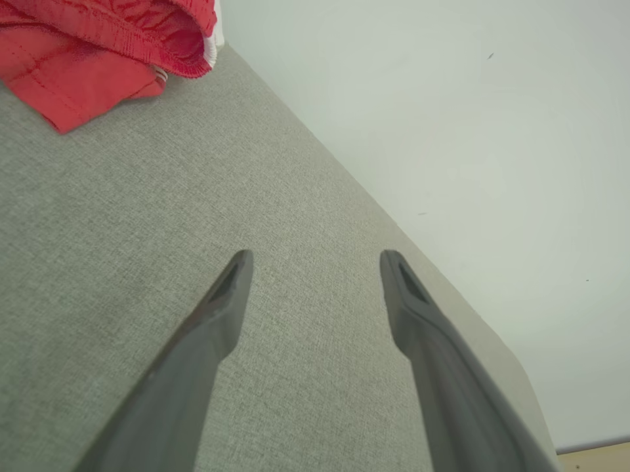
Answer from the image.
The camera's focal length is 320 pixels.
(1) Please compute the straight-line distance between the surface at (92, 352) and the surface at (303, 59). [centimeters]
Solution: around 50.0cm
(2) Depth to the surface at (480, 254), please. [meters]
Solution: around 0.686m
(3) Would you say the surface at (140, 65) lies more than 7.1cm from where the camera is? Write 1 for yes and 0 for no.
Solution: 1
